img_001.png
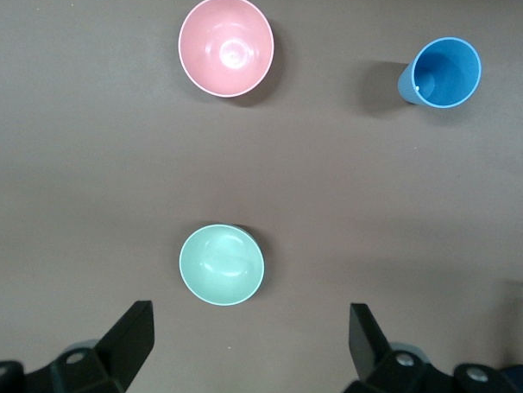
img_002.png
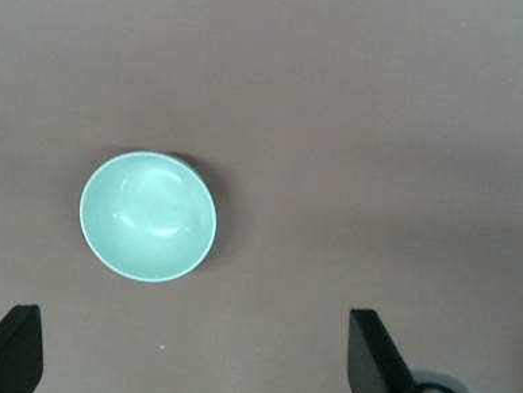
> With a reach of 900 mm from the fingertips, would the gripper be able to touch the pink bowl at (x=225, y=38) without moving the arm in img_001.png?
yes
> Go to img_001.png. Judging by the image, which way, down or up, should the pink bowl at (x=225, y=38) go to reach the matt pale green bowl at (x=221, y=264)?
down
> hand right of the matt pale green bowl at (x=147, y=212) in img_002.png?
yes
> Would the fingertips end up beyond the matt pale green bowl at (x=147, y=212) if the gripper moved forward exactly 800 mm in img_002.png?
yes
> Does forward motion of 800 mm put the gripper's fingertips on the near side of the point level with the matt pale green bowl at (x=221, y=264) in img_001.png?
no
